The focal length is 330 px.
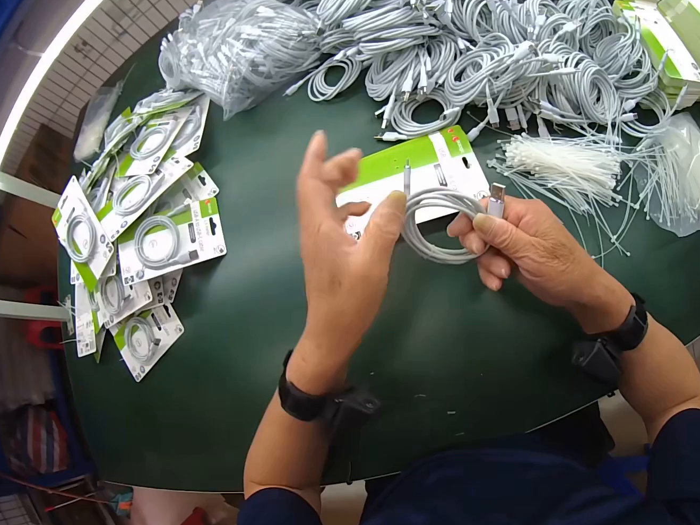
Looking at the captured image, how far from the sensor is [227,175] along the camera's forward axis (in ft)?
1.667

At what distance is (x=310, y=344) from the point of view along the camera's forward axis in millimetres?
256

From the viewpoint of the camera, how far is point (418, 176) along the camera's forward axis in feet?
1.246

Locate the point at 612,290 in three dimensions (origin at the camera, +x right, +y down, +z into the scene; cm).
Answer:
(22.5, 2.4, 21.8)

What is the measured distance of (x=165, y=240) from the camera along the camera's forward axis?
1.445 ft

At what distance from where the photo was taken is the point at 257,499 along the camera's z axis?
27.1 centimetres

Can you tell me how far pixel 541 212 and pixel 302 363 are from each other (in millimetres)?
236

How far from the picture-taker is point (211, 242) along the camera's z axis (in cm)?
47.0

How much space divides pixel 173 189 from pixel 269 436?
427 mm

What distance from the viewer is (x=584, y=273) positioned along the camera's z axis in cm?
22.3

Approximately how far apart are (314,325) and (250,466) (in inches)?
8.03

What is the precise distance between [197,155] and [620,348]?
2.217ft

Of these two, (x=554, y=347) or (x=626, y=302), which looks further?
(x=554, y=347)

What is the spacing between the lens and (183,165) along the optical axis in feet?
1.530

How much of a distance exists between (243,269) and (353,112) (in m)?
0.278

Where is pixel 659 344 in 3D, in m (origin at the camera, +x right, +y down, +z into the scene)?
(0.300, 0.083, 0.209)

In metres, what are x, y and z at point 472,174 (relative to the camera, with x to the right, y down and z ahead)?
(0.143, -0.107, 0.365)

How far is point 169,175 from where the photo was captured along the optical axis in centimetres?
45.9

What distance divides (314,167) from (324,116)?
10.01 inches
